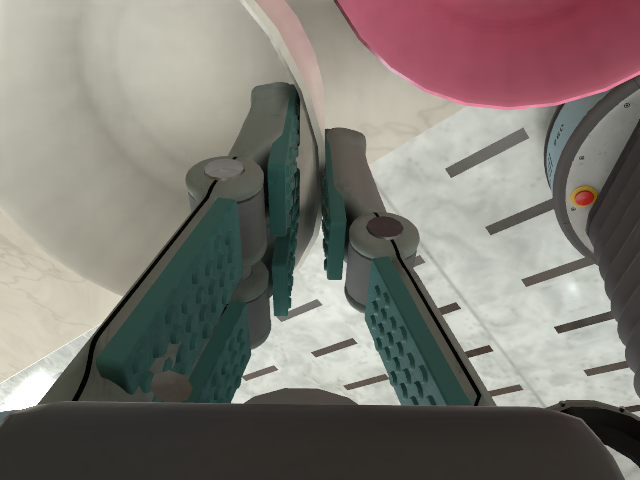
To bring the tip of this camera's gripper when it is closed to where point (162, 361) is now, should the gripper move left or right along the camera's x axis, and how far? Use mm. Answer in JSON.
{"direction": "left", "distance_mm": 19}

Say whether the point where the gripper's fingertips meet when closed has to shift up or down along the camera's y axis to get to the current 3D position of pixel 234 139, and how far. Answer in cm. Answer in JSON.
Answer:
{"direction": "up", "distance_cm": 2.6}

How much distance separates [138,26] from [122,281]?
0.322 ft

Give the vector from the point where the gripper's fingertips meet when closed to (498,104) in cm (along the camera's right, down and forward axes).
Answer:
(6.5, -3.0, 2.9)

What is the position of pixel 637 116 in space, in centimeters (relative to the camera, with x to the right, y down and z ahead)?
(55.2, -21.5, 81.2)

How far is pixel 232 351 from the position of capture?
0.095m

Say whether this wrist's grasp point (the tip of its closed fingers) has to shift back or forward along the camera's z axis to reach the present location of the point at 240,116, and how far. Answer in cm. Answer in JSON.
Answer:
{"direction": "forward", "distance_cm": 5.7}

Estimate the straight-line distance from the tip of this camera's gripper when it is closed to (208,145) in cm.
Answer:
8.7

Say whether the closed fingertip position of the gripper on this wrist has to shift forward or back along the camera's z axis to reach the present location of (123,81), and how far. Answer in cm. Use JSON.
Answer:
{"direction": "forward", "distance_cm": 6.3}

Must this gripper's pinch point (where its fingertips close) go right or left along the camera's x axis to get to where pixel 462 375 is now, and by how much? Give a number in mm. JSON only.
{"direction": "right", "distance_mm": 25}

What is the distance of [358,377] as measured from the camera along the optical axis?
1.836 meters

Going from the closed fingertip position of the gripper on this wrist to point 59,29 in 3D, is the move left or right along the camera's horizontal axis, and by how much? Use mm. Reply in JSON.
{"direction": "left", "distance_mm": 91}

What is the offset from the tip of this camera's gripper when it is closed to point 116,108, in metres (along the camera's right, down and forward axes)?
(-0.083, -0.040, 0.067)

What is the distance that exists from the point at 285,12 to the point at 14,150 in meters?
0.114

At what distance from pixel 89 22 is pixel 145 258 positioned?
0.300 ft

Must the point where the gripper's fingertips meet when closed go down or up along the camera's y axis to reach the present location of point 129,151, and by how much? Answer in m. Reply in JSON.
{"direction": "up", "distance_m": 0.023}

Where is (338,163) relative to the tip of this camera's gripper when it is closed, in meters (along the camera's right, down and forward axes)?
(0.008, -0.003, -0.011)

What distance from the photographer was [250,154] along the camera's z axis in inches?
3.82

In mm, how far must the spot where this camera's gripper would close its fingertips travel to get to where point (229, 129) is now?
77

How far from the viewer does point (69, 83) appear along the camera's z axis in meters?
0.184
